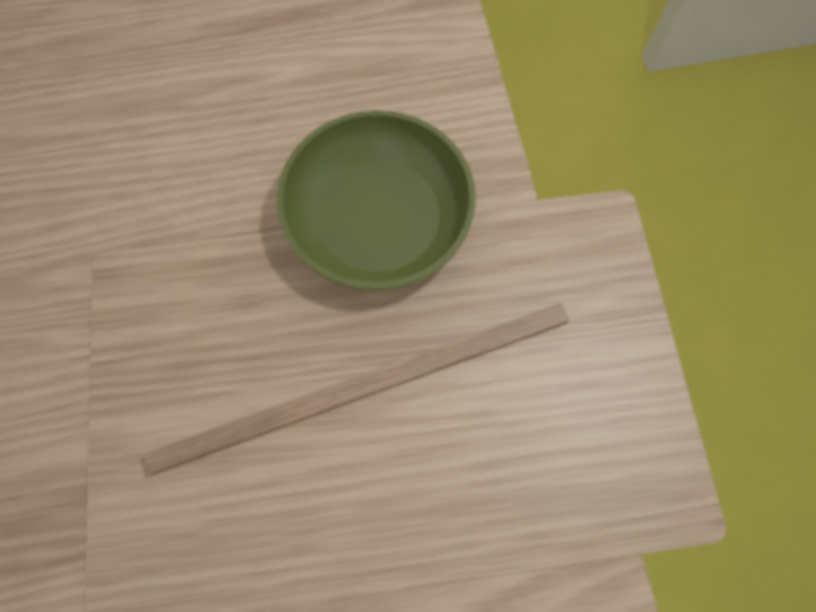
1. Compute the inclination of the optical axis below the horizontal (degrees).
71 degrees
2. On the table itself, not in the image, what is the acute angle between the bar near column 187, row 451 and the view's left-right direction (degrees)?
20 degrees
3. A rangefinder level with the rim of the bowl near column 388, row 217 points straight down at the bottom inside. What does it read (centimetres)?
3.0 cm
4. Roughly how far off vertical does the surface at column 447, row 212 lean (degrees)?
54 degrees
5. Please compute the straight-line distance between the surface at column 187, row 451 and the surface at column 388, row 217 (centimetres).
21.3 cm
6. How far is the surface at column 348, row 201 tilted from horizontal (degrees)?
0 degrees
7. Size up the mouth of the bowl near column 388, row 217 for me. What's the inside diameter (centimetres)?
13.0 cm
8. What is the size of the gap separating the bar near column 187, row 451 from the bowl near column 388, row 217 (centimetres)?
4.5 cm
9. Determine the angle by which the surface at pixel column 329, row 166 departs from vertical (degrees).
52 degrees
